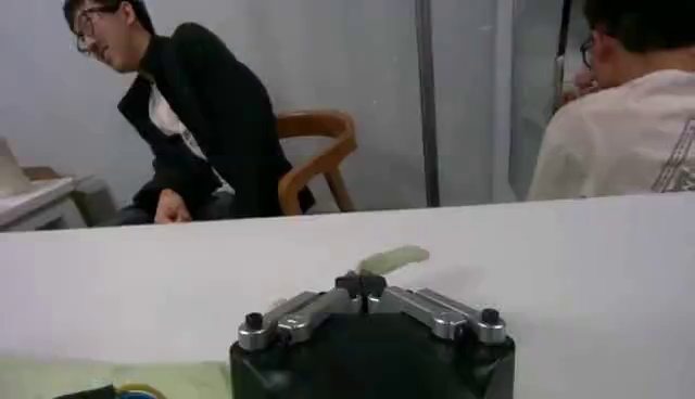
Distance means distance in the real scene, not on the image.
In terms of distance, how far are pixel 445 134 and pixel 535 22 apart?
2.201 ft

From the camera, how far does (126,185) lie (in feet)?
6.868

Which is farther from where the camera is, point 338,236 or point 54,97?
point 54,97

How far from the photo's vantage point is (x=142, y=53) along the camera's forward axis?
979 mm

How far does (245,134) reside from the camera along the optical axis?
0.972 meters

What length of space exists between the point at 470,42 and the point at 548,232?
52.74 inches

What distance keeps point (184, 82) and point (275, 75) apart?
78.9 cm

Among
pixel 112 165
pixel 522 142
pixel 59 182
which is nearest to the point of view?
pixel 59 182

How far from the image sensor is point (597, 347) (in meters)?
0.254

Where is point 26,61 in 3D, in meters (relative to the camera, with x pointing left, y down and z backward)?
(1.683, -0.751, -1.845)

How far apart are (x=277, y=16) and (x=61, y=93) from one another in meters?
1.285

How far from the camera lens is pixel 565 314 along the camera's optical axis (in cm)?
28.5

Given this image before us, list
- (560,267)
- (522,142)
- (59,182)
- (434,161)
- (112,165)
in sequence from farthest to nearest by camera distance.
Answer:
1. (112,165)
2. (434,161)
3. (522,142)
4. (59,182)
5. (560,267)

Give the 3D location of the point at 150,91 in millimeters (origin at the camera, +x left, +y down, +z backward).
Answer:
(616, -351, -1090)

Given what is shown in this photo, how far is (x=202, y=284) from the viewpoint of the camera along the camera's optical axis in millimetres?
396

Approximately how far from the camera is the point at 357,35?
5.102ft

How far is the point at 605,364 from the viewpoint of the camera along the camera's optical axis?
0.793 ft

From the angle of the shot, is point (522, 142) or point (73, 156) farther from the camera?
point (73, 156)

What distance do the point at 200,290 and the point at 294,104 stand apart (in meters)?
1.467

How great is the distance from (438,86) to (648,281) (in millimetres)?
1417

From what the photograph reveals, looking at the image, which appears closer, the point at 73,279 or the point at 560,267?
the point at 560,267

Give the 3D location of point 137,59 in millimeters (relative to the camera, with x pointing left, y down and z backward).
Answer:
(588, -404, -975)

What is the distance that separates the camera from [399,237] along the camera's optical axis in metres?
0.423
